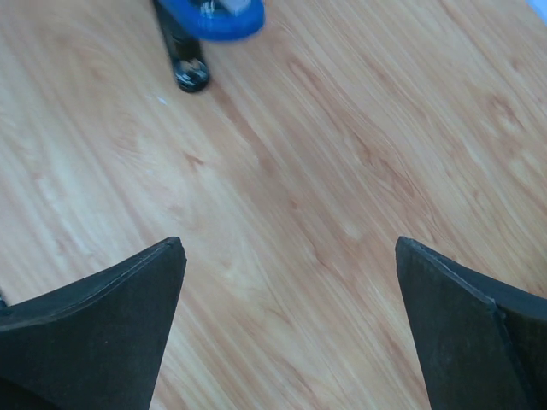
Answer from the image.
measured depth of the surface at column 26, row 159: 14.1 inches
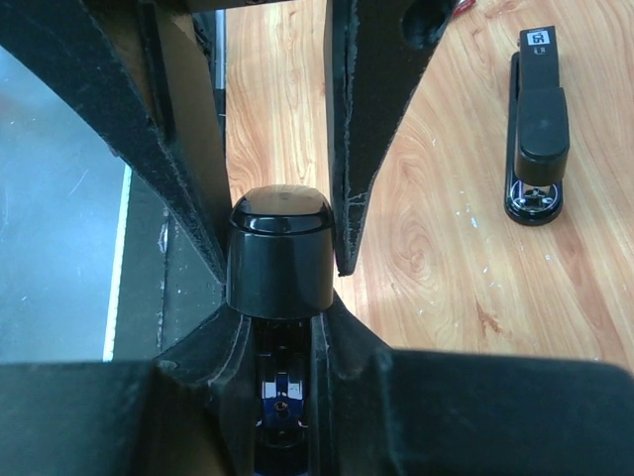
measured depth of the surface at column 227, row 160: 17.1 inches
